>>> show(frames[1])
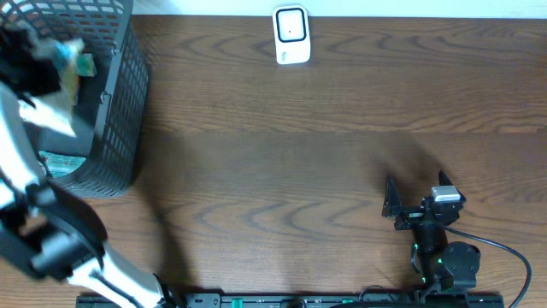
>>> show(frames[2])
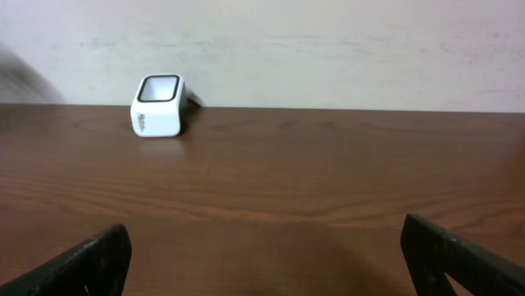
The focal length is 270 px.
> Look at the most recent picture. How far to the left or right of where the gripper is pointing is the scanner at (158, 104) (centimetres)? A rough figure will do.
left: 18
